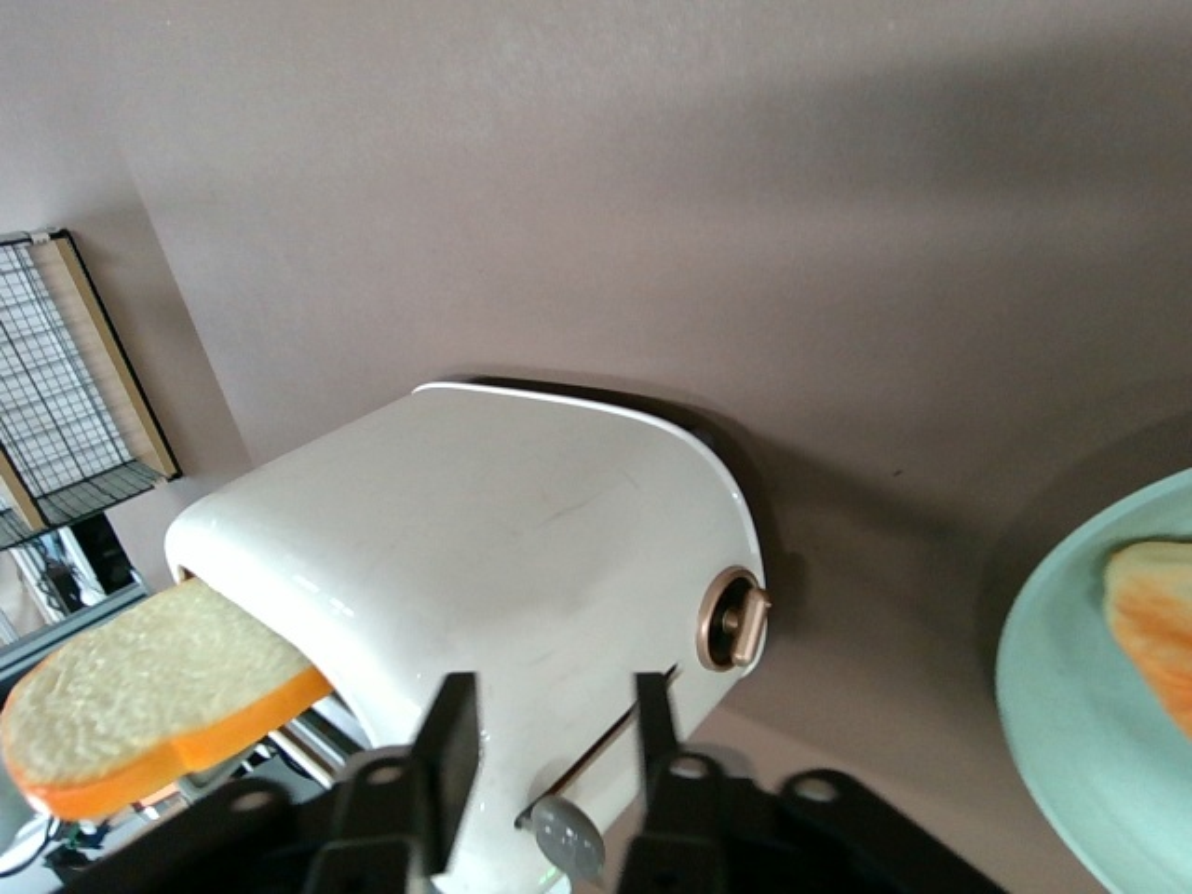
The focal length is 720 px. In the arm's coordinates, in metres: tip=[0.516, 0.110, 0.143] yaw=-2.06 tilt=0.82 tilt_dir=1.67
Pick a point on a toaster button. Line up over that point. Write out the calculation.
Toaster button: at (567, 837)
Spot straight below the gripper: (859, 431)
Offset right in the image ~ -0.004 m
Offset up in the image ~ -0.061 m
Image right, in the arm's axes = (cos(yaw), sin(yaw)) = (cos(-2.06), sin(-2.06)) = (-0.470, -0.883)
Image up, in the arm's axes = (-sin(yaw), cos(yaw)) = (0.883, -0.470)
Move = offset right * image right + offset up * image up = -0.004 * (-0.470, -0.883) + (-0.061) * (0.883, -0.470) = (-0.052, 0.032) m
New position = tip + move = (0.516, 0.110) + (-0.052, 0.032) = (0.464, 0.142) m
Distance to move = sqrt((-0.052)**2 + 0.032**2) = 0.061 m
Already lined up (within 0.02 m)? 0.061 >= 0.02, so no
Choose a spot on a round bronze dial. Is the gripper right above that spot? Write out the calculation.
Round bronze dial: at (731, 621)
Spot straight below the gripper: (859, 431)
Offset right in the image ~ -0.017 m
Offset up in the image ~ -0.068 m
Image right, in the arm's axes = (cos(yaw), sin(yaw)) = (cos(-2.06), sin(-2.06)) = (-0.470, -0.883)
Image up, in the arm's axes = (-sin(yaw), cos(yaw)) = (0.883, -0.470)
Move = offset right * image right + offset up * image up = -0.017 * (-0.470, -0.883) + (-0.068) * (0.883, -0.470) = (-0.052, 0.047) m
New position = tip + move = (0.516, 0.110) + (-0.052, 0.047) = (0.464, 0.157) m
Distance to move = sqrt((-0.052)**2 + 0.047**2) = 0.070 m
Lined up (within 0.02 m)? 0.070 >= 0.02, so no
